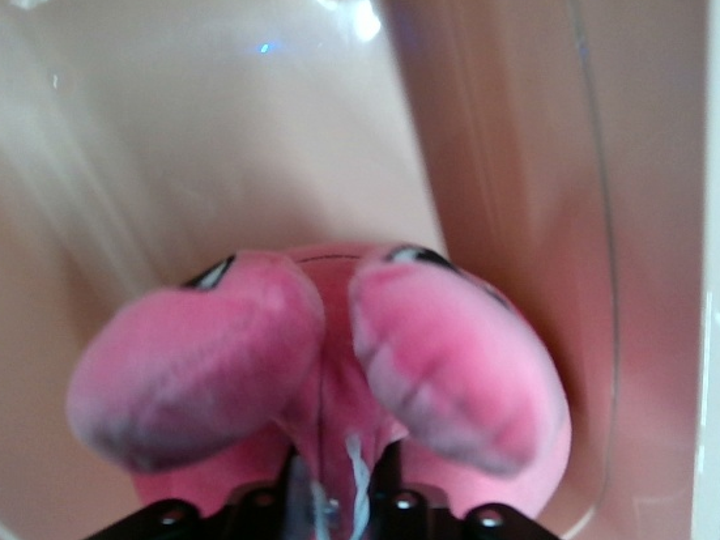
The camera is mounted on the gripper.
[request] Find the distance between the spot at pixel (x=333, y=279) and the camera. In centimetres, please.
[reply] ~16.2 cm
[request] What's the z-distance of the spot at pixel (x=89, y=17) from the camera? In centimetres, please.
[reply] ~19.7 cm
[request] does the spot at pixel (x=166, y=354) sit further than 5.7 cm away from the lens
(yes/no)
[reply] Yes
[request] How far is the spot at pixel (x=228, y=254) from where the picture was taken? In centimetres, please.
[reply] ~24.5 cm
